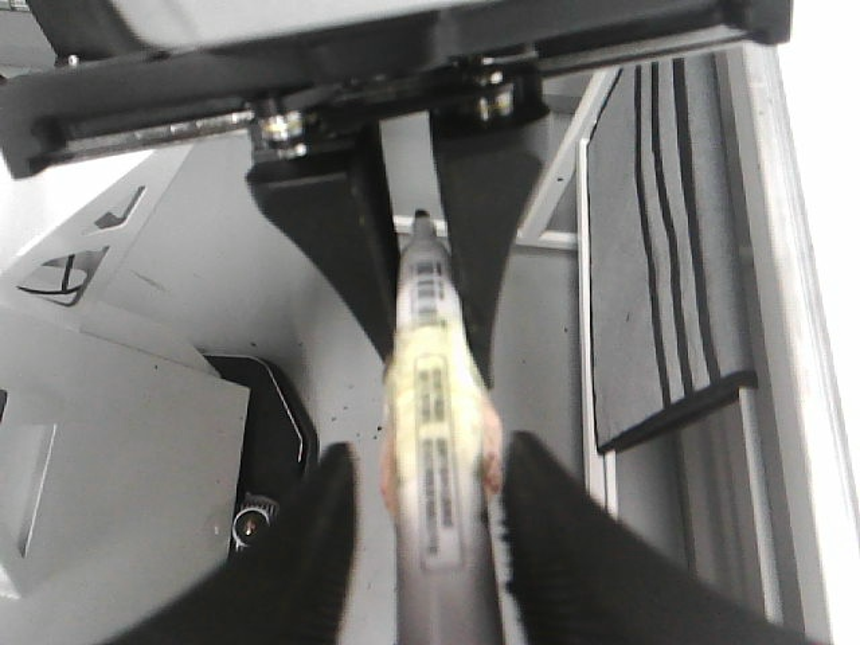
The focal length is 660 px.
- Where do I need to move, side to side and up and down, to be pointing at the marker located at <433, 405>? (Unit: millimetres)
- 1 mm left; 17 mm up
